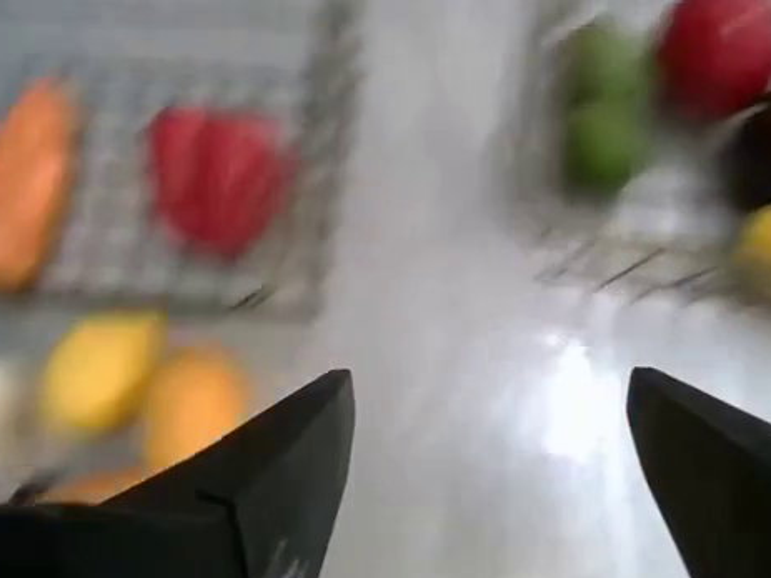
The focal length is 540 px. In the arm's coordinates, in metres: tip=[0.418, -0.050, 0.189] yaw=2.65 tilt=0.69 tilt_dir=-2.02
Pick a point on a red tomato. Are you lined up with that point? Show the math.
Red tomato: at (721, 44)
Where the gripper would land, going straight down: (469, 450)
Gap right in the picture ≈ 0.128 m
Gap up in the picture ≈ 0.190 m
Picture right, in the arm's axes = (cos(yaw), sin(yaw)) = (cos(2.65), sin(2.65)) = (-0.882, 0.472)
Picture up, in the arm's axes = (-sin(yaw), cos(yaw)) = (-0.472, -0.882)
Move = gap right × picture right + gap up × picture up = 0.128 × (-0.882, 0.472) + 0.190 × (-0.472, -0.882) = (-0.203, -0.107) m
New position = tip + move = (0.418, -0.050) + (-0.203, -0.107) = (0.215, -0.157) m
Distance to move = √((-0.203)² + (-0.107)²) = 0.229 m
Lined up (within 0.02 m)? 0.229 ≥ 0.02, so no
